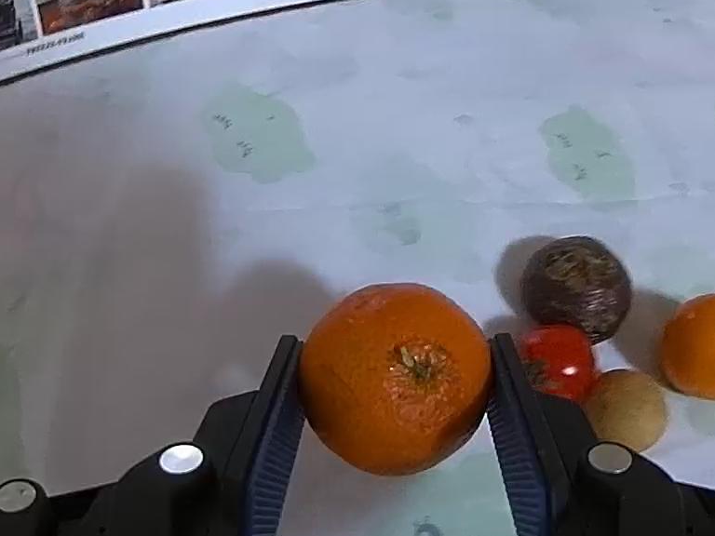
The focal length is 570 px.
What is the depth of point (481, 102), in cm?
28.0
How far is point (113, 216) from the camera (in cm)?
20.8
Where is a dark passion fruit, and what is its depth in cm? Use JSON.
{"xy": [576, 288], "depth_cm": 17.8}
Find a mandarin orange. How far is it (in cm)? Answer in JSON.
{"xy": [395, 379], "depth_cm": 9.8}
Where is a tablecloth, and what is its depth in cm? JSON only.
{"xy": [216, 242], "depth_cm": 20.4}
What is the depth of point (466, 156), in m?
0.25
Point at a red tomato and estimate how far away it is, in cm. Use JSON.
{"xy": [558, 360], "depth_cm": 15.7}
